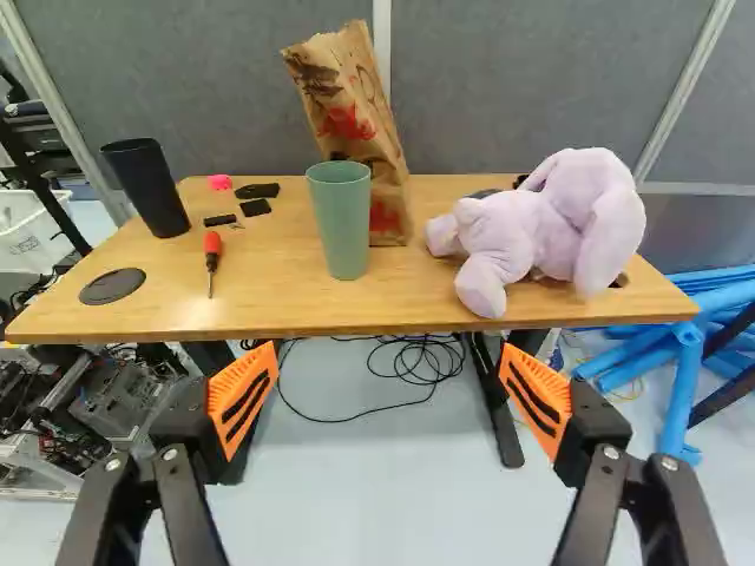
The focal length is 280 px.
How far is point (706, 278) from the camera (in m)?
1.169
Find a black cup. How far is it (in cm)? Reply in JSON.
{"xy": [149, 188], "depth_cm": 50.1}
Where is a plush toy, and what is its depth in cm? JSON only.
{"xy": [537, 237], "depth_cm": 40.8}
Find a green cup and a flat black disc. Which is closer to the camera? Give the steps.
Green cup: pixel (340, 224), depth ~ 39.4 cm
Flat black disc: pixel (111, 287), depth ~ 44.7 cm
Comparison: 39.4 < 44.7
Closer to the camera: green cup
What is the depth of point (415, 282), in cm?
45.8
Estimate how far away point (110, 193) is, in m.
0.861
